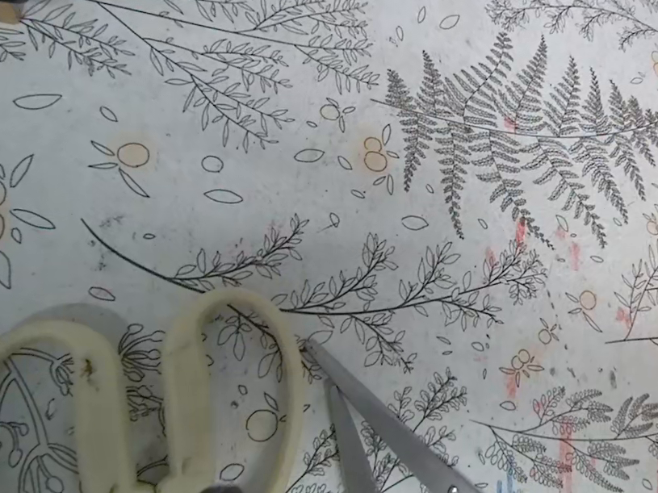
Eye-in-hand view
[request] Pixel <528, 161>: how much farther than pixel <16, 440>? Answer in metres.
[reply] I'd say 0.051 meters.
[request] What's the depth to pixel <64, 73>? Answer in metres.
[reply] Estimated at 0.198 meters.
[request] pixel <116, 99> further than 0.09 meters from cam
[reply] Yep
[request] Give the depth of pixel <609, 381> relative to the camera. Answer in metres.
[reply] Estimated at 0.211 meters.
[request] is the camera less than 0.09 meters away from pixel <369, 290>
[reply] Nope
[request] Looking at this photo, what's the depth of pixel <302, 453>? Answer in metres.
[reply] It's 0.187 meters away.
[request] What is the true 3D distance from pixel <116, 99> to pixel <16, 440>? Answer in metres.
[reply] approx 0.095 meters
